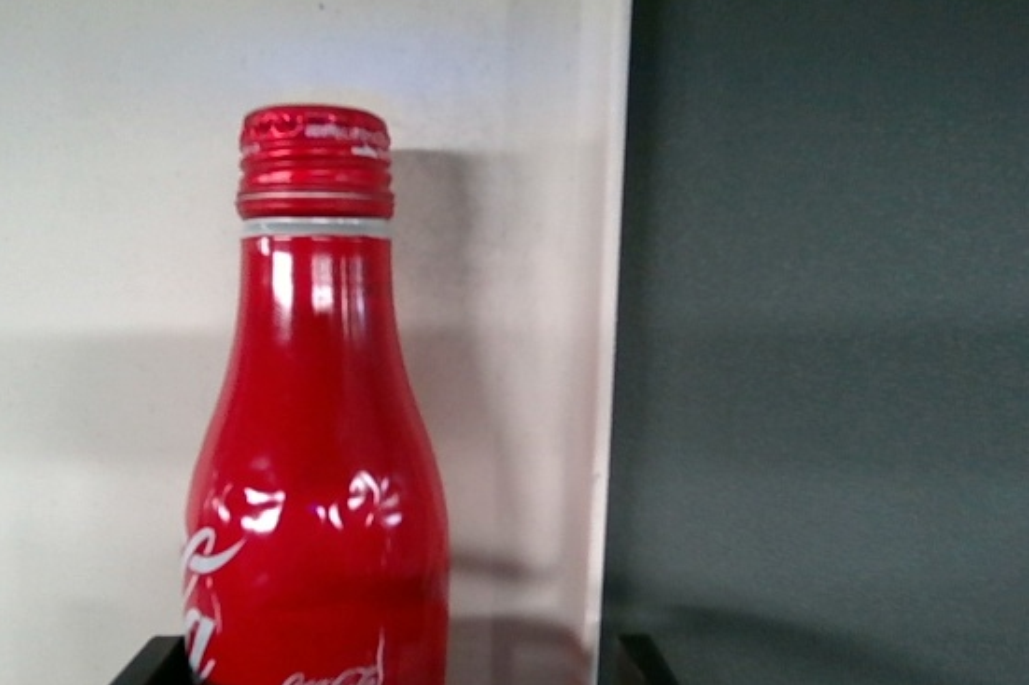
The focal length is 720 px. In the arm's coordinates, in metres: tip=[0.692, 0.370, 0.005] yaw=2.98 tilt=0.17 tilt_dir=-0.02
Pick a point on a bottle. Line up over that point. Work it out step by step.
Bottle: at (316, 523)
Where the gripper would land: (394, 649)
Gap right in the picture ≈ -0.004 m
Gap up in the picture ≈ 0.039 m
Picture right, in the arm's axes = (cos(yaw), sin(yaw)) = (cos(2.98), sin(2.98)) = (-0.987, 0.161)
Picture up, in the arm's axes = (-sin(yaw), cos(yaw)) = (-0.161, -0.987)
Move = gap right × picture right + gap up × picture up = -0.004 × (-0.987, 0.161) + 0.039 × (-0.161, -0.987) = (-0.002, -0.039) m
Target = tip + move = (0.692, 0.370) + (-0.002, -0.039) = (0.690, 0.331) m
Distance to move = √((-0.002)² + (-0.039)²) = 0.039 m
Lined up before moving (within 0.02 m)? 0.039 ≥ 0.02, so no
